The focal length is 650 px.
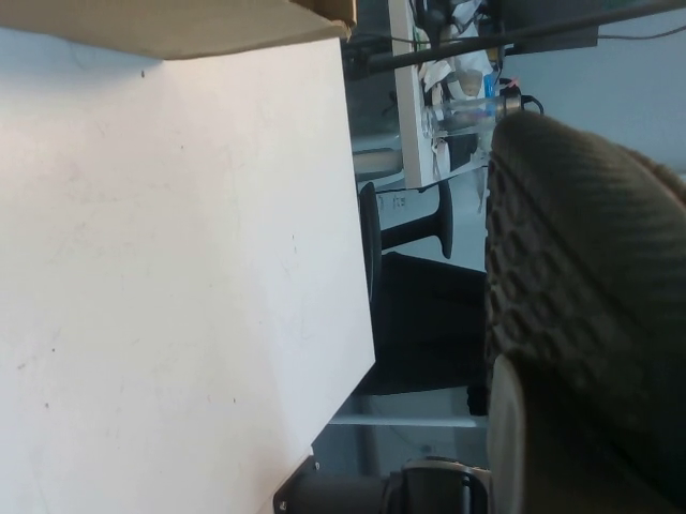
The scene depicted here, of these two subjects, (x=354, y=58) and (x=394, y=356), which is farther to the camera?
(x=394, y=356)

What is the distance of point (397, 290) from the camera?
4.820ft

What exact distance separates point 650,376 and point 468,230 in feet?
8.274

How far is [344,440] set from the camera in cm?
260.6

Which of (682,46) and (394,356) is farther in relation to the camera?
(682,46)

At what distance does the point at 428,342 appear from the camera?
1.393 m

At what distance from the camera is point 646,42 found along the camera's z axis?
228.7 cm

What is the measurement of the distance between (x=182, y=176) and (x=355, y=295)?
1.228 ft

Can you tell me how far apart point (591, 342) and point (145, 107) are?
35.5 centimetres

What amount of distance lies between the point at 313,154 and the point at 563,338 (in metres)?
0.579

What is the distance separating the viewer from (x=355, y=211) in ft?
2.590

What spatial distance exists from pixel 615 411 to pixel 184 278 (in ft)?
1.193

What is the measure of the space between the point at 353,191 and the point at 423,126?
1.781 ft

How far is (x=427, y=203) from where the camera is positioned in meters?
2.422

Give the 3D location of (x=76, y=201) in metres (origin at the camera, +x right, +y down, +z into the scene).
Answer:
(-0.134, -0.036, 0.334)

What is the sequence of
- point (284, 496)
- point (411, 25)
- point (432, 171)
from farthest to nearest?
point (432, 171) → point (411, 25) → point (284, 496)

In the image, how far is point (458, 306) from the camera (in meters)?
1.417

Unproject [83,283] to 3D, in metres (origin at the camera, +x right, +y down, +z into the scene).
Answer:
(-0.131, 0.006, 0.334)

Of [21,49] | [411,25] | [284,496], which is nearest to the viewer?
[21,49]

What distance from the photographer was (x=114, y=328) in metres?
0.355

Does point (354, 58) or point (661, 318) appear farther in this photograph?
point (354, 58)

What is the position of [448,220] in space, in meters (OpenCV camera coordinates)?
(0.289, -0.137, 1.720)

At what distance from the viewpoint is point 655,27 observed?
7.459 ft
